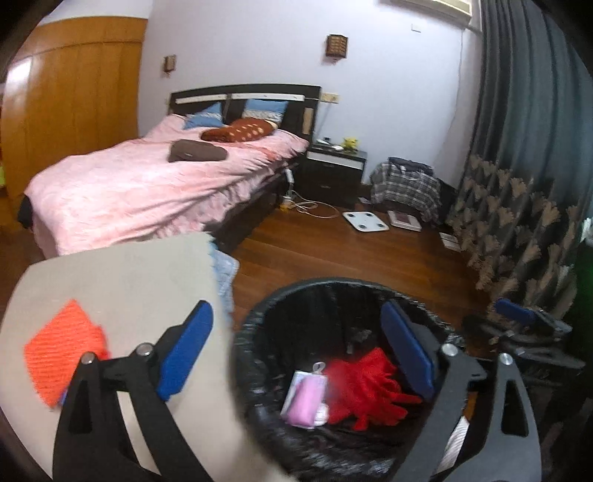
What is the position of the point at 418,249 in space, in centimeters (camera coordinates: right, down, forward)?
(89.2, 4.0, 151.3)

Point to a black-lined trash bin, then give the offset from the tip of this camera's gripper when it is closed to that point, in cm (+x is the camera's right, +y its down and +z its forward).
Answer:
[259, 326], offset (-5.0, 7.5, 15.5)

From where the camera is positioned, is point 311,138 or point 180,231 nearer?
point 180,231

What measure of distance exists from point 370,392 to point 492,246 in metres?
1.350

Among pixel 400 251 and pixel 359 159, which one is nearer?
pixel 400 251

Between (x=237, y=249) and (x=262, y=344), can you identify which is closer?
(x=262, y=344)

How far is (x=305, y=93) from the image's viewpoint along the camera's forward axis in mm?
1828

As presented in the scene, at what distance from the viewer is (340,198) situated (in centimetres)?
190.5

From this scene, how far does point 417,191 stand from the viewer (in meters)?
1.757

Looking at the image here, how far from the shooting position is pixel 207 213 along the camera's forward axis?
0.964m

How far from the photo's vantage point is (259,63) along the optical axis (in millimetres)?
1798

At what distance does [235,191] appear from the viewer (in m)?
1.148

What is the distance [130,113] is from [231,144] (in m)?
2.675

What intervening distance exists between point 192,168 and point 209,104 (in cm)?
181.8

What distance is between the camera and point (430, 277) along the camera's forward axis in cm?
125.6

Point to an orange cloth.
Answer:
(63,349)

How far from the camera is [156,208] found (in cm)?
67.6

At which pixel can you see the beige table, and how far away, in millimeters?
(122, 274), 338 millimeters

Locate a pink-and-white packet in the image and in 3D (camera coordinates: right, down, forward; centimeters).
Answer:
(306,397), at (1.4, 24.4, 30.4)

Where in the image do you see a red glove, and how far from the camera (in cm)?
[367,389], 31.6 cm

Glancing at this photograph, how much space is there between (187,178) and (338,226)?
111.7 cm

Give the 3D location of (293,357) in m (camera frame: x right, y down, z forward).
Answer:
(-0.007, 0.194, 0.357)
